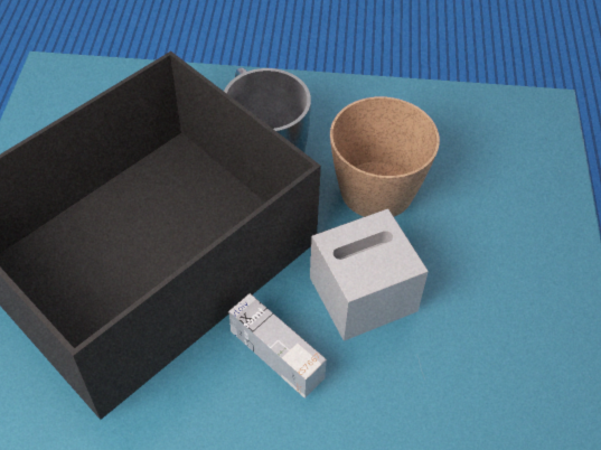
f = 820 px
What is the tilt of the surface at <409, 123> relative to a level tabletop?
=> ~82 degrees
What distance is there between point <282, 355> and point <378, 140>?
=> ~29.5 cm
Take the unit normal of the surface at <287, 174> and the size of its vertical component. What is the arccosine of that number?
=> ~90 degrees
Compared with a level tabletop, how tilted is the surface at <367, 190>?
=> ~81 degrees
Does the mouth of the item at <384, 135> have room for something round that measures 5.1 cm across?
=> yes
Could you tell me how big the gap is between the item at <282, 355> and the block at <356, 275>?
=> ~4.3 cm
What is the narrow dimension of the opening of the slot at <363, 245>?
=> ~1.4 cm
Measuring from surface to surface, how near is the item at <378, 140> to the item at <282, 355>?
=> ~16.0 cm
